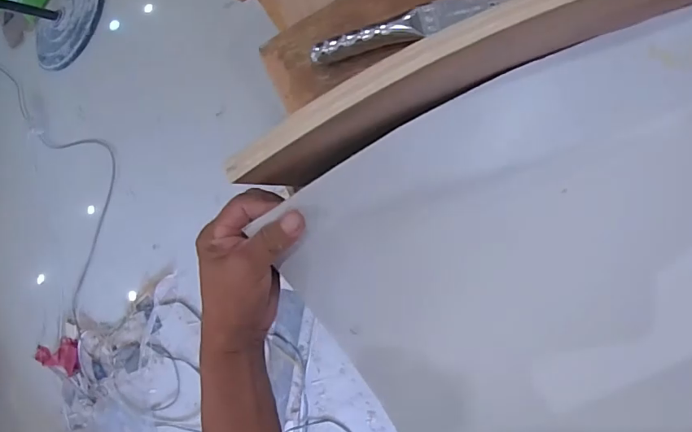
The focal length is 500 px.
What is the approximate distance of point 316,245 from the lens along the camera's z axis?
42.9 cm

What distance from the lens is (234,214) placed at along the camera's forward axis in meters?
0.395

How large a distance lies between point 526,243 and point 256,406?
271 millimetres

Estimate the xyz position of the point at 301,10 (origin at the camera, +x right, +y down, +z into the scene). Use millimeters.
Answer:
(-58, -227, 518)

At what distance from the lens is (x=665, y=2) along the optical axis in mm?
337

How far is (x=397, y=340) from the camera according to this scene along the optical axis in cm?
46.2

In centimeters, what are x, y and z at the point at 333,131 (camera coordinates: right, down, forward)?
(-1.1, -6.0, 35.7)

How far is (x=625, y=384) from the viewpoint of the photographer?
0.398 metres

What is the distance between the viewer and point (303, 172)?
0.390m

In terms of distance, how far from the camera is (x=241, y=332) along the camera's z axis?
38.2cm

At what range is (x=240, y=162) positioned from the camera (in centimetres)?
36.4

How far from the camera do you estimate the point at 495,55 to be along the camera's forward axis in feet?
1.164

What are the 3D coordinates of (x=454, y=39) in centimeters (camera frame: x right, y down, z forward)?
(6.4, -11.7, 30.8)
